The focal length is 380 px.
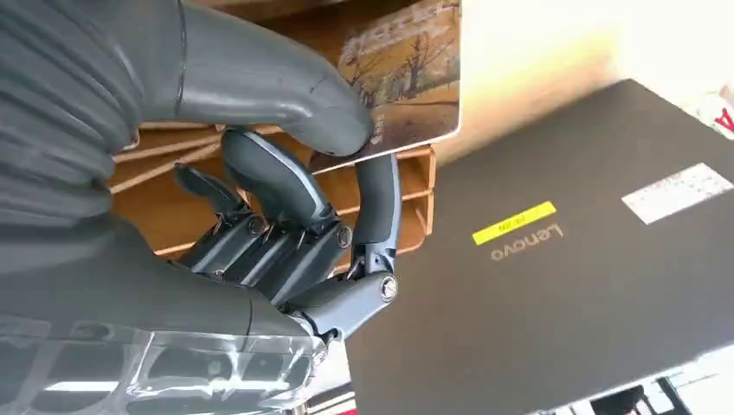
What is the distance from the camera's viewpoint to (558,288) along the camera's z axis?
0.28 m

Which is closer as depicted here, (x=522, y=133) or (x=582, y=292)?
(x=582, y=292)

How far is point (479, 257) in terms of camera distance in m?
0.31

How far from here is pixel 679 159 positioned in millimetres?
292

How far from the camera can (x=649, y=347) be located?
0.23 meters

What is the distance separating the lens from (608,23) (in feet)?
0.97

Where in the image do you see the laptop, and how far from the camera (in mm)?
(553, 277), 281 mm

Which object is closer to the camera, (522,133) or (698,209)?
(698,209)

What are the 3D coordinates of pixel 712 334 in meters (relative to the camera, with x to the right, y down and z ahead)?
(0.208, 0.074, 0.223)

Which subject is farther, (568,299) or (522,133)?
(522,133)

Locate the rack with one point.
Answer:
(168, 163)

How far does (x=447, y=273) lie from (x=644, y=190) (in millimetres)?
167

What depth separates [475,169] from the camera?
369 millimetres

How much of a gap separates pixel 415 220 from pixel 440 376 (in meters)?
0.12

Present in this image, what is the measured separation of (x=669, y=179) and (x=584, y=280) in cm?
10.8

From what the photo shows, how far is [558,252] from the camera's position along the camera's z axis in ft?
0.95

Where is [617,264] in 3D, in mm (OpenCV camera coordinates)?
(181, 39, 268)

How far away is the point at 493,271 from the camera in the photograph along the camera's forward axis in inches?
11.91

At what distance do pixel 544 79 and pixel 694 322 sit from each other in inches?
8.63

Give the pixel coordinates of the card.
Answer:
[407,83]
